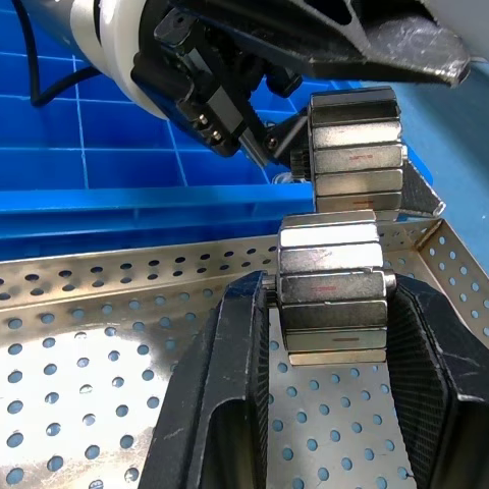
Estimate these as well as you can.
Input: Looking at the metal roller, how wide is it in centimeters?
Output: 2.5 centimetres.
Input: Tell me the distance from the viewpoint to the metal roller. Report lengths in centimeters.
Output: 8.2 centimetres.
